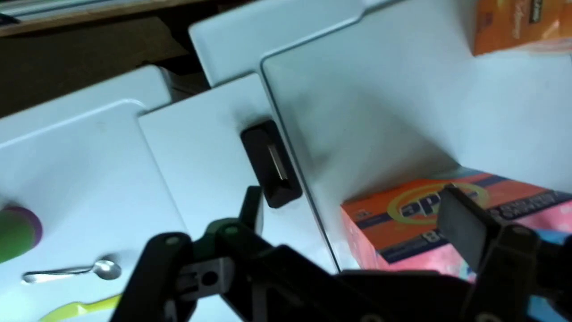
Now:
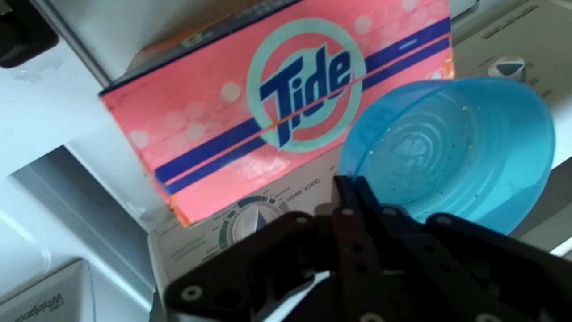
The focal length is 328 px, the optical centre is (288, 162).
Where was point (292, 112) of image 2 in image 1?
hidden
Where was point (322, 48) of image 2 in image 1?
hidden
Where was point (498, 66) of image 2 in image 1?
out of view
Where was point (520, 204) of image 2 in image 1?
out of view
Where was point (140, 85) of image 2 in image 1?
[411, 261]
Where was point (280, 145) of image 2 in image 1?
hidden
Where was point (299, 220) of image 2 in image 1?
on the gripper
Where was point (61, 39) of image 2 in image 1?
[303, 193]
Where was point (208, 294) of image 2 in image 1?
on the gripper
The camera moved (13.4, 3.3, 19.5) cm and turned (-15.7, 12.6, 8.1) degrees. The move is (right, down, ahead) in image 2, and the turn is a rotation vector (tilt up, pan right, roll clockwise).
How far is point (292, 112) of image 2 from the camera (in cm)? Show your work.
Match in image 1: hidden, so can't triangulate
Depth ~ 21.8 cm
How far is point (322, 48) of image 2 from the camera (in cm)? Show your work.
Match in image 1: hidden, so can't triangulate
Depth ~ 20.7 cm
